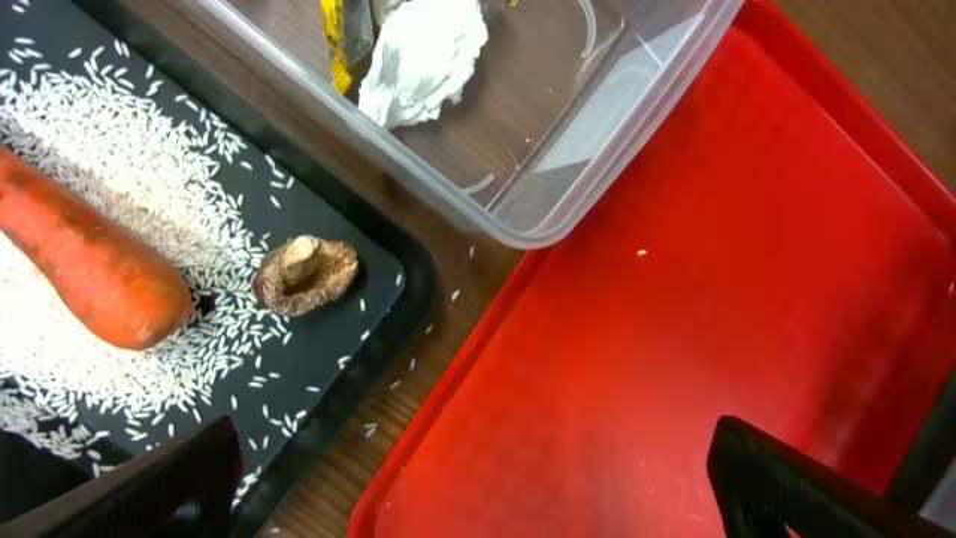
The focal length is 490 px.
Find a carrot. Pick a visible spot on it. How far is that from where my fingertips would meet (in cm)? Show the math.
Where the fingertips would meet: pixel (474, 441), depth ≈ 9.5 cm
Carrot: pixel (121, 289), depth ≈ 18.7 cm
Ahead = object depth - fingertip depth = 18.7 - 9.5 = 9.2 cm
Right of the fingertips ≈ -13.8 cm
Down from the fingertips ≈ -2.6 cm
Total distance = sqrt(ahead^2 + right^2 + down^2) = sqrt(9.2^2 + (-13.8)^2 + (-2.6)^2) = 16.8 cm
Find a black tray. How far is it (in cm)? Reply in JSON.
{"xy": [333, 214], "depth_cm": 24.3}
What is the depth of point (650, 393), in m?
0.29
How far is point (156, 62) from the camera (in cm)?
22.0
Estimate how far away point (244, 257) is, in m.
0.23
